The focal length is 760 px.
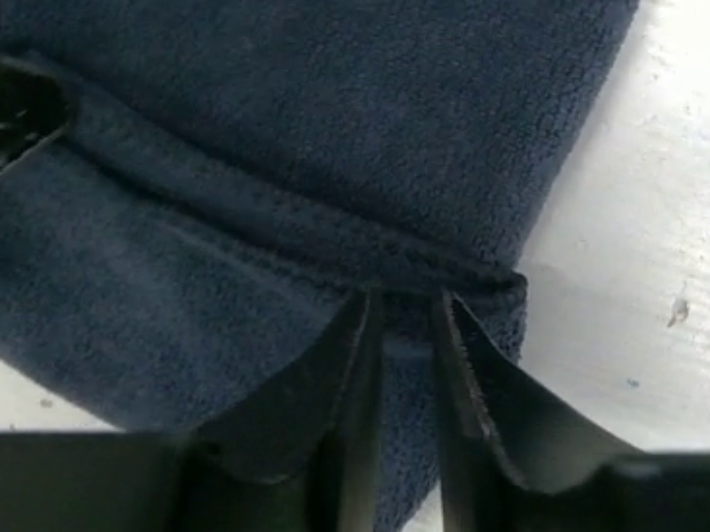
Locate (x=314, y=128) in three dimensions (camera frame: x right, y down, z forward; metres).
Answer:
(-0.009, -0.031, 0.171)

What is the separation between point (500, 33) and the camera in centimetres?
15.3

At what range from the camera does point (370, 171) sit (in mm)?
170

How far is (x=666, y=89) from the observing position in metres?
0.15

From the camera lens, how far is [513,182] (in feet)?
0.52

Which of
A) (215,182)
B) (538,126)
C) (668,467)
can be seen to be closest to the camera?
(668,467)

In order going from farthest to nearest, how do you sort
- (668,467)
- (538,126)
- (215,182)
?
(215,182) → (538,126) → (668,467)

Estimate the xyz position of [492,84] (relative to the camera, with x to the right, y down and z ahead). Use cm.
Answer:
(2.9, -3.8, 15.6)

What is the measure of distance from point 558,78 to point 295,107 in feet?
0.19

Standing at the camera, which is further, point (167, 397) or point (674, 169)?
point (167, 397)

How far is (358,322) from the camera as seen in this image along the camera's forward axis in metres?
0.13

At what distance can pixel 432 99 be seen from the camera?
162 millimetres

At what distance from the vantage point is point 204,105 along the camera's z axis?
176mm

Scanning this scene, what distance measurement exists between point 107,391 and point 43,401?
0.04 metres

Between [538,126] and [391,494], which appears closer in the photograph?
[538,126]

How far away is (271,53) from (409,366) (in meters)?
0.08

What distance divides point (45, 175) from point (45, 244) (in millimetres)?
17

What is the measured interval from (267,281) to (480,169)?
0.06 meters

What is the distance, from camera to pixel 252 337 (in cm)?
18.4

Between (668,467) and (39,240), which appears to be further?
(39,240)

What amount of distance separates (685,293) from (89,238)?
0.14 meters

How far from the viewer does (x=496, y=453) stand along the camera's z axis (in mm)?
72

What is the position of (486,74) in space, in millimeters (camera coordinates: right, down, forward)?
(28, -40, 156)
